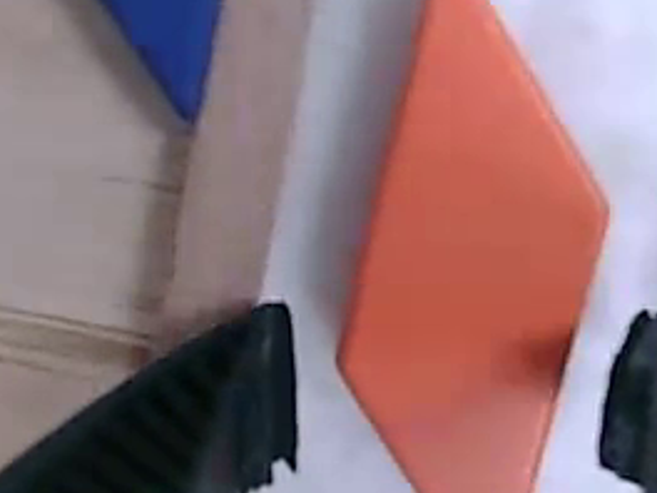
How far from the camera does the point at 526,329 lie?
12.1 centimetres

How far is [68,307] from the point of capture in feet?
0.42

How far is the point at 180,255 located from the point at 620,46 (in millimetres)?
53

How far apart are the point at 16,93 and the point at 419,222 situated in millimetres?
46

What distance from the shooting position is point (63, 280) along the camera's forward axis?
0.416 feet

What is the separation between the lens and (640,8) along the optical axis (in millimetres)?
119

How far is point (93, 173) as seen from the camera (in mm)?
123

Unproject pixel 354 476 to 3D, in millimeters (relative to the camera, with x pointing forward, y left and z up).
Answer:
(134, -3, -27)

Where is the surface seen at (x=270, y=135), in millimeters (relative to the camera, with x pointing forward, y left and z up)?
(116, 6, 12)

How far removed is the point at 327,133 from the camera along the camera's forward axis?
0.12 m

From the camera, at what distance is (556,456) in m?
0.13

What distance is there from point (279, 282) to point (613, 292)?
0.124 ft

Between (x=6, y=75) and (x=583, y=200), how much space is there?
6.3 cm

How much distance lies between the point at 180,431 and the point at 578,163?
0.05 meters

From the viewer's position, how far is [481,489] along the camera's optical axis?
0.12m

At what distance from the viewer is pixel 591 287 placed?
0.12 metres

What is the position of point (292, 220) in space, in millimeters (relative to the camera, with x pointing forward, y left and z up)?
(126, 4, 3)
